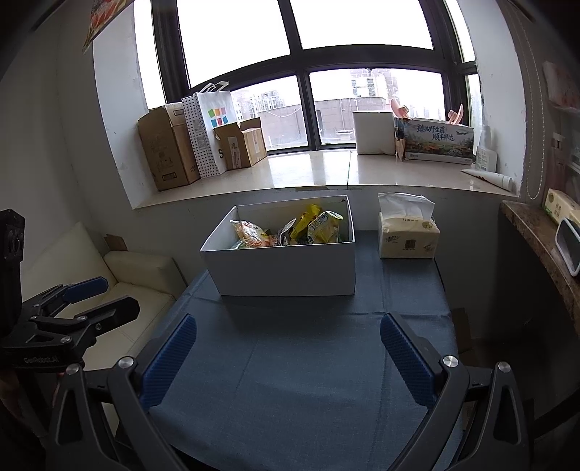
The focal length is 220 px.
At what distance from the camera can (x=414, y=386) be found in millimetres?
67

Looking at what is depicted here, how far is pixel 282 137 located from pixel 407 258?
0.905m

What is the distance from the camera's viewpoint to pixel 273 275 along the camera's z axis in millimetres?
408

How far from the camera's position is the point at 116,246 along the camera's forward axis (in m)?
1.073

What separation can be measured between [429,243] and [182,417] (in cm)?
57.4

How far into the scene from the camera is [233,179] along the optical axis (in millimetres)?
787

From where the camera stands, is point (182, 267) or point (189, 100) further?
point (182, 267)

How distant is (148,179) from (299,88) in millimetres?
856

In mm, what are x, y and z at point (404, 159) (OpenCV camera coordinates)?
(439, -336, 691)

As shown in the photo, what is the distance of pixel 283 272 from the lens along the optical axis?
401 mm

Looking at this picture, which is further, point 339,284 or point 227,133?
point 227,133

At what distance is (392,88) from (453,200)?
69.4 cm

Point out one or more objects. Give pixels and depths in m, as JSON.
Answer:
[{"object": "tissue box", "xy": [406, 236], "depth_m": 0.424}, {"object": "blue-clothed table", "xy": [301, 380], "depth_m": 0.287}, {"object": "white box", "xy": [286, 270], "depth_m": 0.396}]

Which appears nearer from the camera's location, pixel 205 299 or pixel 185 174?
pixel 205 299

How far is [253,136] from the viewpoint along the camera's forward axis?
923 millimetres

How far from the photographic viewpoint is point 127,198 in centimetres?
80.5

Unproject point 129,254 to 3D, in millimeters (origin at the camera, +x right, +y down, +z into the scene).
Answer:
(-856, 22, 1005)

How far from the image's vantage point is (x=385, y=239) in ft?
1.457
